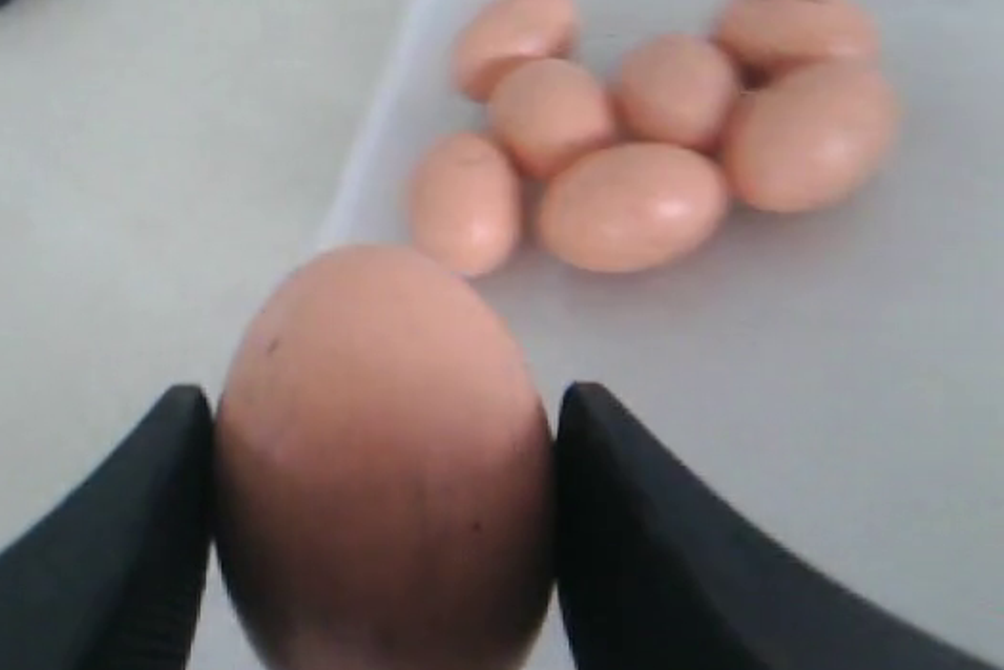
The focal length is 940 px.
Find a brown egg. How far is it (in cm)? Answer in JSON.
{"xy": [810, 136], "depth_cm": 29.0}
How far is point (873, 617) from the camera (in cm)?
6.9
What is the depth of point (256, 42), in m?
0.49
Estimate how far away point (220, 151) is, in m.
0.45
